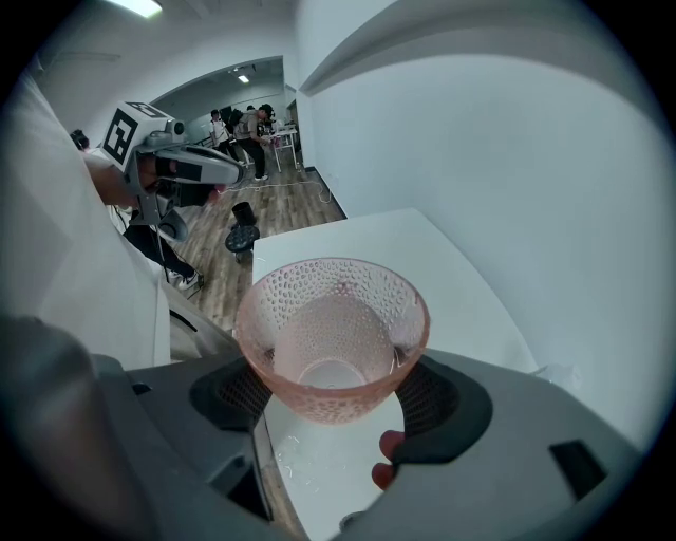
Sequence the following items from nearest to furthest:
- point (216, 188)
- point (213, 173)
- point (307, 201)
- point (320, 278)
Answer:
point (320, 278), point (213, 173), point (216, 188), point (307, 201)

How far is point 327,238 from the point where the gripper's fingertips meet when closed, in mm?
397

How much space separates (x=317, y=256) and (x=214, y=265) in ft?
5.288

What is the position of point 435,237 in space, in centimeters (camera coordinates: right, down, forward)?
(32.8, -10.1, 46.9)

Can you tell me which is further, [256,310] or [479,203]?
[479,203]

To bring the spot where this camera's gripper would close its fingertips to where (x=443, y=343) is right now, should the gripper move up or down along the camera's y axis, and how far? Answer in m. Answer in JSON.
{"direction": "down", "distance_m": 0.101}

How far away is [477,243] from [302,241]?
535mm

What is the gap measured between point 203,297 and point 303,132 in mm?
3052

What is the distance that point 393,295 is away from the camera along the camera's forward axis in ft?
0.281

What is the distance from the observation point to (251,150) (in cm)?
244.9

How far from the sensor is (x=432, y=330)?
0.959 ft

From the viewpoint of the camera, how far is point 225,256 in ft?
5.069

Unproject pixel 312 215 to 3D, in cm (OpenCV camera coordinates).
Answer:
(-28.9, -66.2, 192.8)

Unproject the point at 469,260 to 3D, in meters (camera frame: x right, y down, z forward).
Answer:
(0.432, -0.025, 0.427)

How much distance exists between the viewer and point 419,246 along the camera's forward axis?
17.43 inches

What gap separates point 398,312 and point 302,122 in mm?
3447

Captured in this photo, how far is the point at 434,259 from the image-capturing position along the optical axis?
16.19 inches

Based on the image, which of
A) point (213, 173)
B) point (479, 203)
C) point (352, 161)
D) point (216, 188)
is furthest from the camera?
point (352, 161)

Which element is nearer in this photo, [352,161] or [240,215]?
[352,161]

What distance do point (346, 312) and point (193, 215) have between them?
3410mm

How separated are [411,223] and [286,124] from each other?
3.789m

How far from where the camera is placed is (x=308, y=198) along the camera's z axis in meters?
2.208

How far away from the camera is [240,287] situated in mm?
1301

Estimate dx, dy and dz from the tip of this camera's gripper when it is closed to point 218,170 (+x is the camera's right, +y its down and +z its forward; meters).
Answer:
(-0.125, -0.163, 0.034)

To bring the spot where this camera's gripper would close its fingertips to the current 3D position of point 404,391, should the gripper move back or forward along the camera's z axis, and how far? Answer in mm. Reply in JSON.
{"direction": "back", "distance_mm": 40}

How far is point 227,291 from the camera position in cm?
127.9

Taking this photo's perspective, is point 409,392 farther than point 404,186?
No
